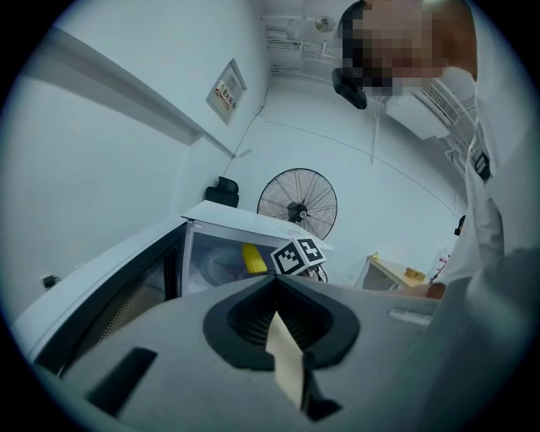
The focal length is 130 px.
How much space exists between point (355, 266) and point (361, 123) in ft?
6.886

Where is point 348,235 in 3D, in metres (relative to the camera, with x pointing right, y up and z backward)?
(1.049, -0.296, -1.573)

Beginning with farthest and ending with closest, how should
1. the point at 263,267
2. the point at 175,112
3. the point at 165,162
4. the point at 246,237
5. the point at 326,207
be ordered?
1. the point at 326,207
2. the point at 165,162
3. the point at 175,112
4. the point at 263,267
5. the point at 246,237

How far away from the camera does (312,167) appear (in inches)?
60.86

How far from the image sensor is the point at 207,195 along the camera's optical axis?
123.3 centimetres

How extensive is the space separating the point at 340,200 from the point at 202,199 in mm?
1669

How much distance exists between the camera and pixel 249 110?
1369 millimetres

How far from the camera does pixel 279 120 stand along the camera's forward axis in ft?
5.046

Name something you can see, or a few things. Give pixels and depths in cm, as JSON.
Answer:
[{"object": "standing fan", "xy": [297, 202], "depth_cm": 115.9}]

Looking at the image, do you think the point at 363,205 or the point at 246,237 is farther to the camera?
the point at 363,205

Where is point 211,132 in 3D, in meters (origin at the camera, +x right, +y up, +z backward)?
(-0.547, 0.745, -0.976)

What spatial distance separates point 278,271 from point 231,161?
166.9cm

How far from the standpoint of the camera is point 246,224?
35.2cm

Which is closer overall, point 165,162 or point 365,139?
point 165,162

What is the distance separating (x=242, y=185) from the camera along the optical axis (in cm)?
166.5

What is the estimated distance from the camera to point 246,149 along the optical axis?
162.0 centimetres

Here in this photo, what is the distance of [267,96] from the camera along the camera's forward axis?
4.966 feet

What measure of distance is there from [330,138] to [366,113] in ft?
2.716
